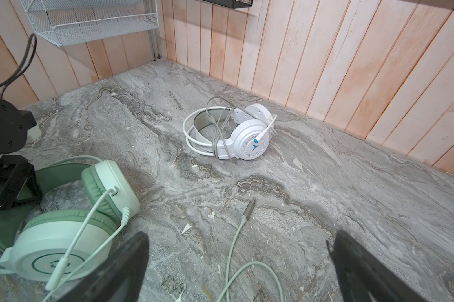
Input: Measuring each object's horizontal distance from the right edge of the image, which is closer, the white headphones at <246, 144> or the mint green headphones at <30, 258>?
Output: the white headphones
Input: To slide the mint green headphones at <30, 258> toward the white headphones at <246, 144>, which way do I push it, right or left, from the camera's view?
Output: right
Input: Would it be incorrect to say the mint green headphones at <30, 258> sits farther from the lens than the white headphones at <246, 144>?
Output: yes
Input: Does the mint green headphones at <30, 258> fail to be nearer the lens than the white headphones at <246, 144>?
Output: no
